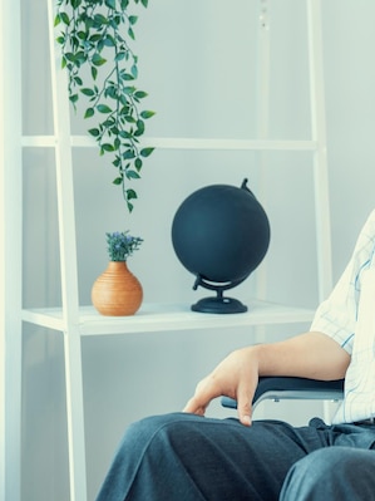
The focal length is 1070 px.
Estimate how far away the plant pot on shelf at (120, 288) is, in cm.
248.0
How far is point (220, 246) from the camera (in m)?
2.490
